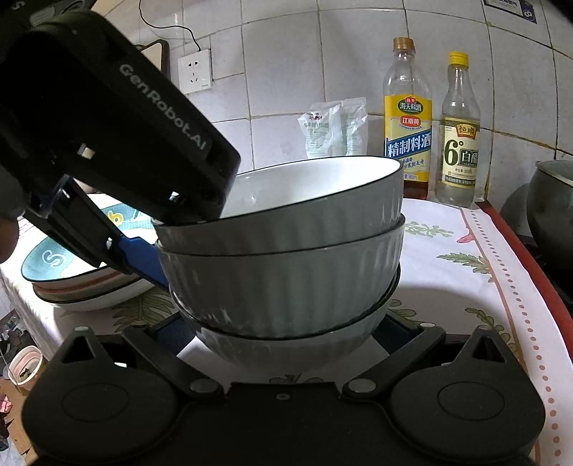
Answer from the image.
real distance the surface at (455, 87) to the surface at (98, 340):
47.5 centimetres.
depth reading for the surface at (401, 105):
31.4 centimetres.
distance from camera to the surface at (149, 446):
3.6 centimetres.
